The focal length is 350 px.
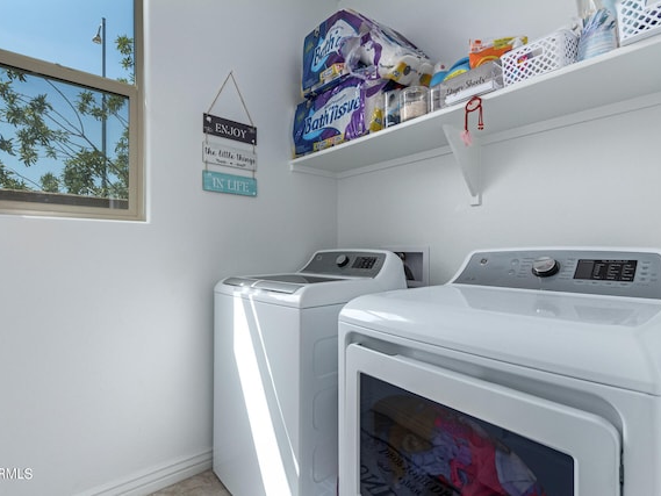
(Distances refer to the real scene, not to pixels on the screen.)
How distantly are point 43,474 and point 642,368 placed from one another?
6.02ft

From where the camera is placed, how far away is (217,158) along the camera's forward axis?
1739mm

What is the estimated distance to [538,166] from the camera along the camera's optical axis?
1.44 meters

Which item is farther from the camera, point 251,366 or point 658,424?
point 251,366

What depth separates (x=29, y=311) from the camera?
1260mm

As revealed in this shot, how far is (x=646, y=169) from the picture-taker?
3.96 ft

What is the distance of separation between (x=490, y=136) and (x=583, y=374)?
128 cm

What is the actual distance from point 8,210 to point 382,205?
1677 millimetres

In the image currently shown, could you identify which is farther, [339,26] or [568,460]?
[339,26]

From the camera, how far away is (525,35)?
145cm

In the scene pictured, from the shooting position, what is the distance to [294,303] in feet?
3.86

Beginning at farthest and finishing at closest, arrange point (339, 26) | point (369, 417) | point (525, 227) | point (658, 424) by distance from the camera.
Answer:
point (339, 26), point (525, 227), point (369, 417), point (658, 424)

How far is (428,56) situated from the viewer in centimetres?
180

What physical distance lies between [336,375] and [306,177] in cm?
126

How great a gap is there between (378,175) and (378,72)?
1.93ft

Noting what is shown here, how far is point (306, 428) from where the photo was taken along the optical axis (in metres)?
1.17

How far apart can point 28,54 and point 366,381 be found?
5.69 ft

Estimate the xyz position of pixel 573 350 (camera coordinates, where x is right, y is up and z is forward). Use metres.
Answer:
(0.38, -0.16, 0.56)

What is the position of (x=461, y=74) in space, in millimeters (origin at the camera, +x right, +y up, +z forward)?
(487, 643, 1306)

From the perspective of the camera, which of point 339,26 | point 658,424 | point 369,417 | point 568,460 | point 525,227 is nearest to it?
point 658,424

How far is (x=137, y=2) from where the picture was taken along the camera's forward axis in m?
1.55

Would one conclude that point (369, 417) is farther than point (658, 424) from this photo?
Yes

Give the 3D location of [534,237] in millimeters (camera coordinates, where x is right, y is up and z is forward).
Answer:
(831, 42, 1437)
